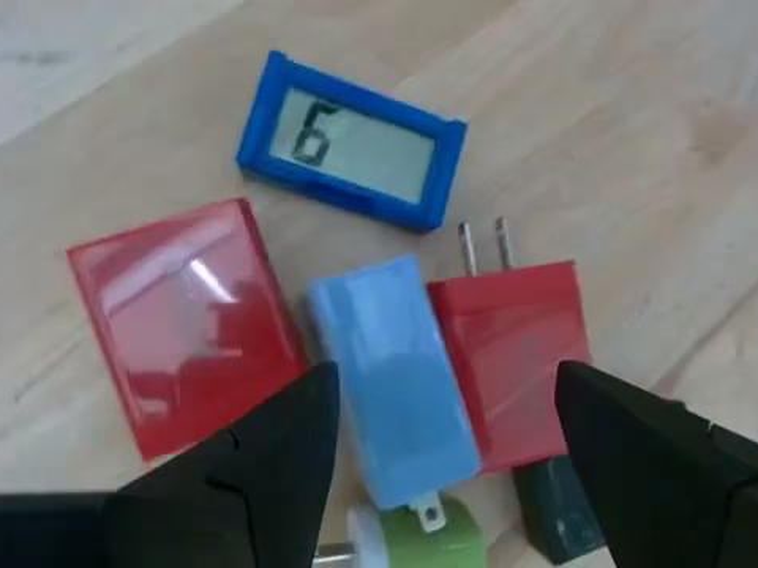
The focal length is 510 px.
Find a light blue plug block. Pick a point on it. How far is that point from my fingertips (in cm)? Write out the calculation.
Where the fingertips would meet: pixel (446, 379), depth ≈ 11.0 cm
Light blue plug block: pixel (403, 404), depth ≈ 11.5 cm
Forward = object depth - fingertip depth = 11.5 - 11.0 = 0.5 cm
Right of the fingertips ≈ -0.9 cm
Down from the fingertips ≈ 0.7 cm
Distance = √(forward² + right² + down²) = √(0.5² + (-0.9)² + 0.7²) = 1.2 cm
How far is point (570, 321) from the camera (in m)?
0.15
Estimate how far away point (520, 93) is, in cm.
17.6
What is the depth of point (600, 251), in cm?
18.0
